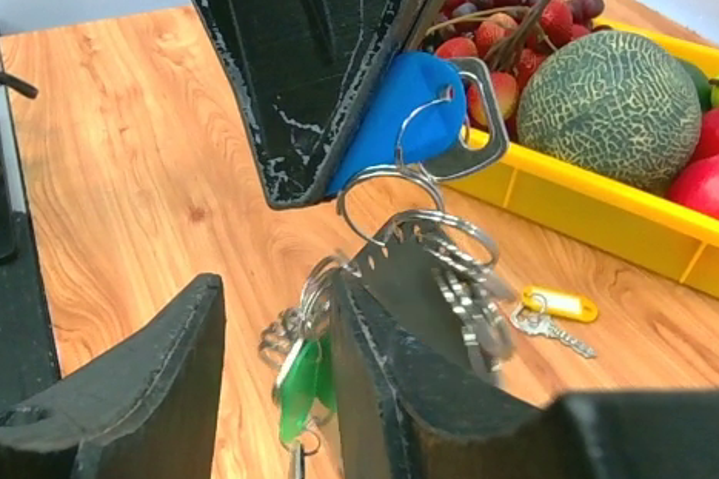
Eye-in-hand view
### Would pulling the yellow tag at (547, 305) toward the blue tag at (397, 116) mean dragging it to the left in the image?
yes

### Would a gripper entering from the right border of the photo reach the yellow tag at (547, 305) sooner than one entering from the left border?
yes

### When a scanner sweeps this picture from top to bottom, does it reach the melon at (611, 108) later than the yellow tag at (547, 305)?
no

### Is the melon at (611, 108) more or less of a hazard to an arm working on the left side of the view than to one on the right?
less

### If you ran np.flipud on the photo, which side would the melon at (611, 108) appear on, right or left?
right

